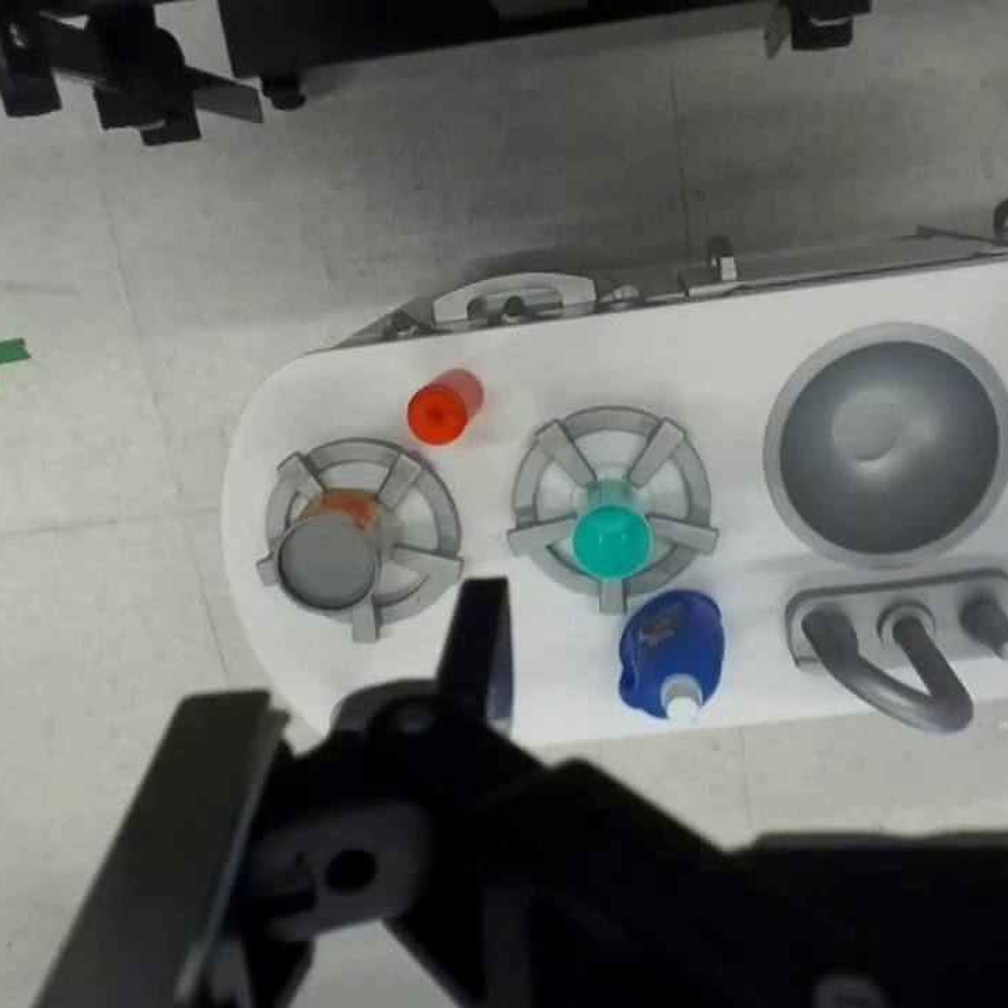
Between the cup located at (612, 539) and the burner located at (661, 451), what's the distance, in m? 0.065 m
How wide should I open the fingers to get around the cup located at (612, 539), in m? 0.048 m
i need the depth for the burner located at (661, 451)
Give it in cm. 65.9 cm
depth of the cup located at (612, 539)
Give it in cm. 65.0 cm
